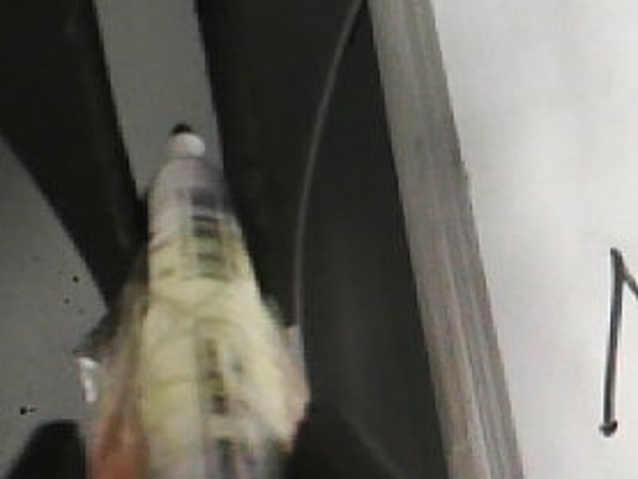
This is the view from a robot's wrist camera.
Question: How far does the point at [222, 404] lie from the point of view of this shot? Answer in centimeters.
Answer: Estimated at 11.2 cm.

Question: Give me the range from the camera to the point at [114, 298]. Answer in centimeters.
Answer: About 15.2 cm from the camera.

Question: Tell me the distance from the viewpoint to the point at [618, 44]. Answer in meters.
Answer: Around 0.294 m.

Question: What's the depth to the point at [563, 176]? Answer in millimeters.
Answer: 300 mm from the camera.

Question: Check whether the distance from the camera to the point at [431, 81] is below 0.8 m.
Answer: Yes.

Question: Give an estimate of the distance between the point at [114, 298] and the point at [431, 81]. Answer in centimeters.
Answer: Roughly 19.7 cm in a straight line.

